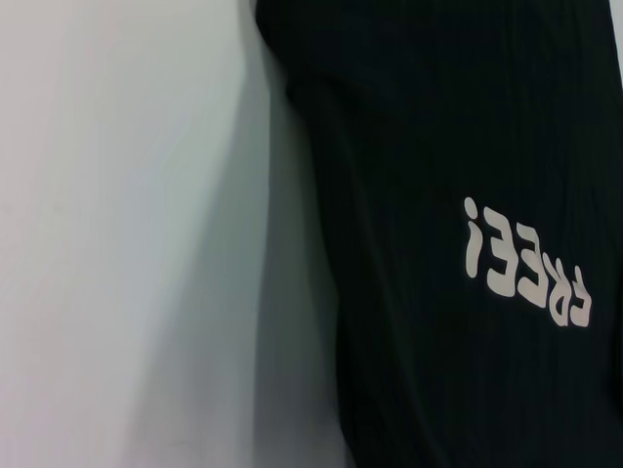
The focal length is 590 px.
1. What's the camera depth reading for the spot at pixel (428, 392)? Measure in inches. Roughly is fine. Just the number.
11
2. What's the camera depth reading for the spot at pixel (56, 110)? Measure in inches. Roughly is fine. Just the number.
7
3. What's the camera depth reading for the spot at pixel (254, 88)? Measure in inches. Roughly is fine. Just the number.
10
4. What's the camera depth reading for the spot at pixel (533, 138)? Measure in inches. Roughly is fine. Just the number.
17
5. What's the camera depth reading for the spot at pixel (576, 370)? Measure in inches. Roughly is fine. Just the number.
15
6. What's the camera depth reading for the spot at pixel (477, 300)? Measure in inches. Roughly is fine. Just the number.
13
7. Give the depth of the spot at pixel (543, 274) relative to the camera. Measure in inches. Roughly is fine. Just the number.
15
